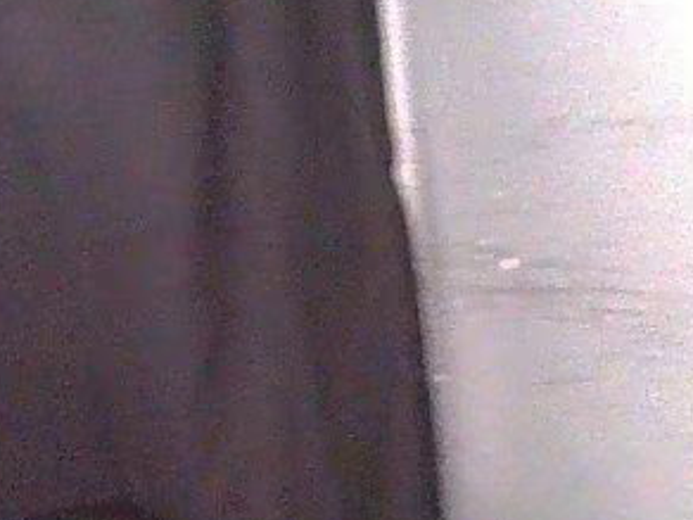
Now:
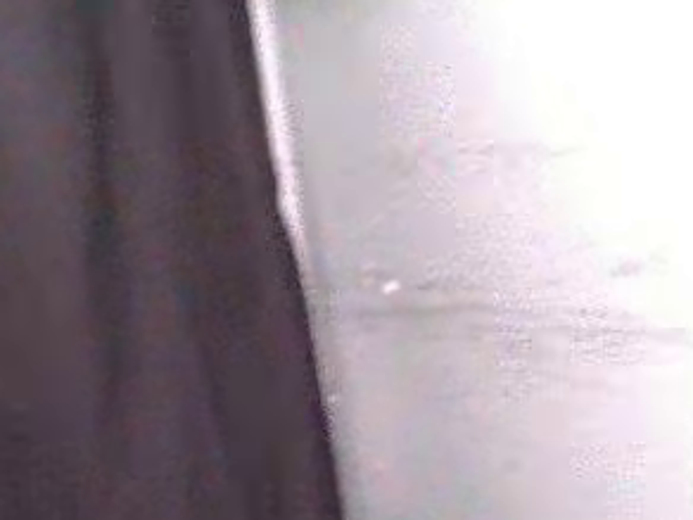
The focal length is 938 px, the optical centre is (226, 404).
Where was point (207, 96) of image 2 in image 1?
[327, 57]
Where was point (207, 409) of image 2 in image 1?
[308, 381]
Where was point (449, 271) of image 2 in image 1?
[577, 250]
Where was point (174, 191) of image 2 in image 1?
[287, 155]
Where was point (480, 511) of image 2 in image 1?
[592, 502]
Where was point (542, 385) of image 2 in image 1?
[671, 374]
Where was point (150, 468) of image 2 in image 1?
[247, 439]
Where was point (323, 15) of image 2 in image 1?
out of view
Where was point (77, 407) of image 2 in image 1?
[177, 373]
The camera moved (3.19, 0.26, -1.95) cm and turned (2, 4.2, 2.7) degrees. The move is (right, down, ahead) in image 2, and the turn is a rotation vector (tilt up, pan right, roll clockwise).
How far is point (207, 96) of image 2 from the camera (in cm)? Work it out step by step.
Same point in image 1: (327, 57)
Lens distortion: small
Corrected for the turn = (327, 57) rotated by (-2, -4.2, -2.7) degrees = (242, 93)
Disparity in x = 242 - 207 = 35 px
Pixels from centre = 242 - 226 = 16 px
Depth = (focal length × move right - pixels from centre × move ahead) / disparity = (938 × 3.19 - 16 × (-1.95)) / 35 = (2992.22 - (-31.2)) / 35 = 3023.42 / 35 = 86.4 cm
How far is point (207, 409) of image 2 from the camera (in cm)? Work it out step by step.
Same point in image 1: (308, 381)
Lens distortion: small
Corrected for the turn = (308, 381) rotated by (-2, -4.2, -2.7) degrees = (239, 412)
Disparity in x = 239 - 207 = 32 px
Pixels from centre = 239 - 226 = 13 px
Depth = (focal length × move right - pixels from centre × move ahead) / disparity = (938 × 3.19 - 13 × (-1.95)) / 32 = (2992.22 - (-25.35)) / 32 = 3017.57 / 32 = 94.3 cm
